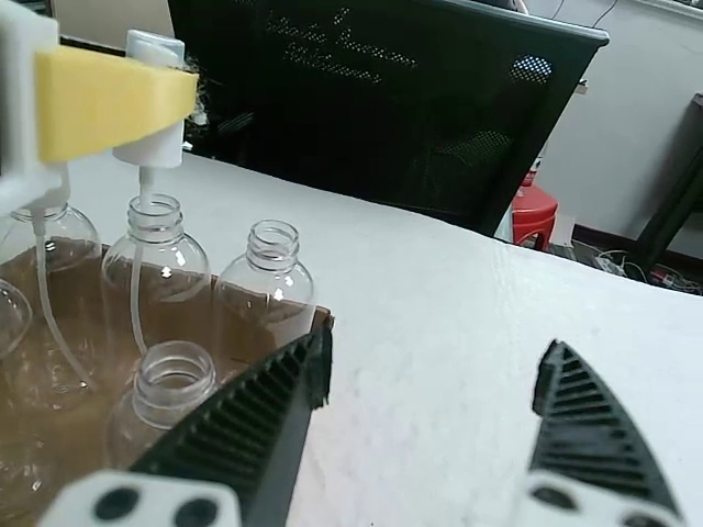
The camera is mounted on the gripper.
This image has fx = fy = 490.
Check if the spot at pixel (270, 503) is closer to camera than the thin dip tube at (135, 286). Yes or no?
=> yes
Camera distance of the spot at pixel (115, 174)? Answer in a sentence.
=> Looking through the camera, the spot at pixel (115, 174) is about 41.4 centimeters away.
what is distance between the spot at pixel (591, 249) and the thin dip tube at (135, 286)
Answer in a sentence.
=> The vector from the spot at pixel (591, 249) to the thin dip tube at (135, 286) has a length of 217.9 centimeters.
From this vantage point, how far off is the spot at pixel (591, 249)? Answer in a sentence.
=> From the lens, the spot at pixel (591, 249) is about 209.6 centimeters away.
